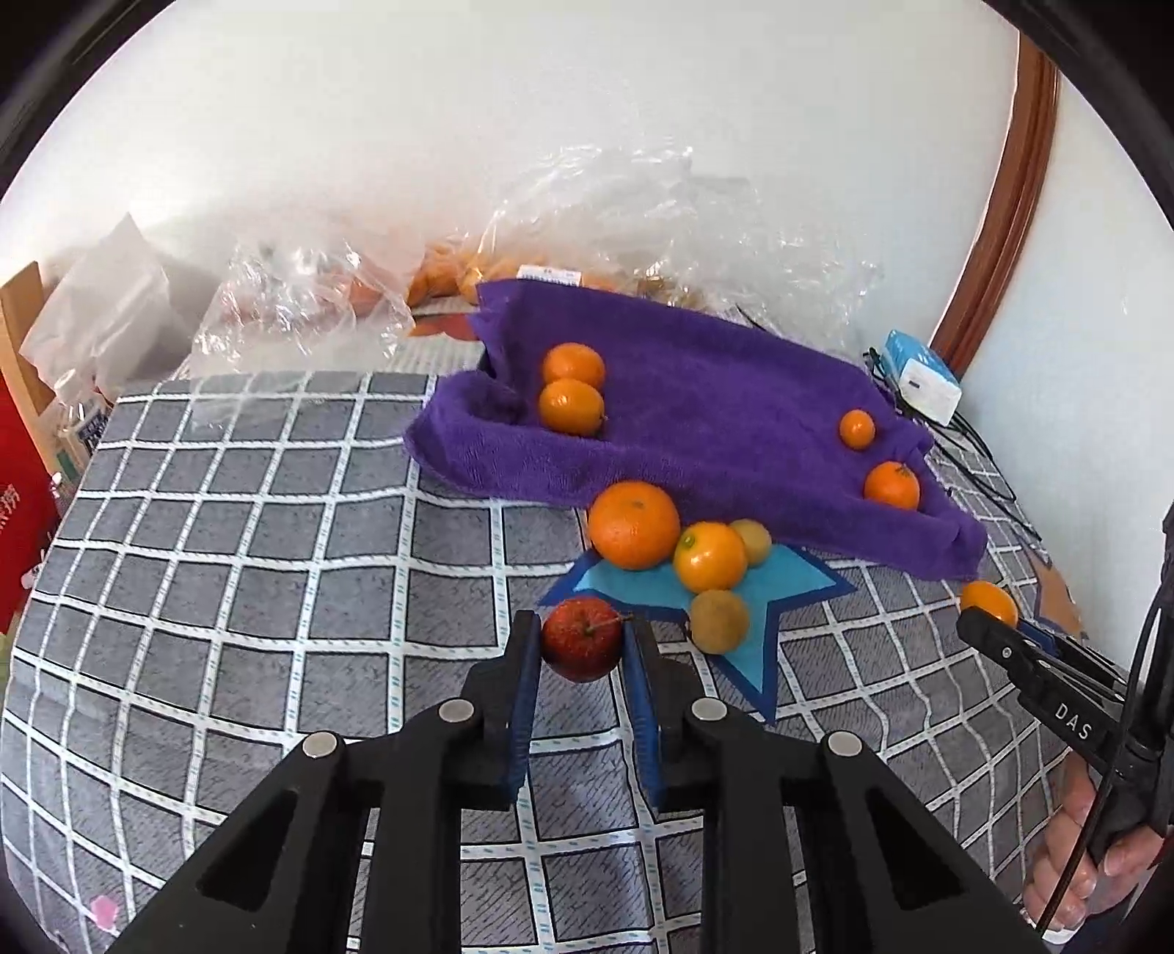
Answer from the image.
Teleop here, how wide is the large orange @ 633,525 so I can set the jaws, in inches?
My estimate is 1.6 in.
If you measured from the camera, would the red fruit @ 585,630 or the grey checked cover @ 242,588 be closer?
The red fruit is closer.
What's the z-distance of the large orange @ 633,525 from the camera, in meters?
I'd estimate 0.190 m.
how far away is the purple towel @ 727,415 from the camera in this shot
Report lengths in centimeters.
The purple towel @ 727,415 sits about 30.1 cm away.
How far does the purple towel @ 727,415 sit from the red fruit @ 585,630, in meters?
It's about 0.239 m.
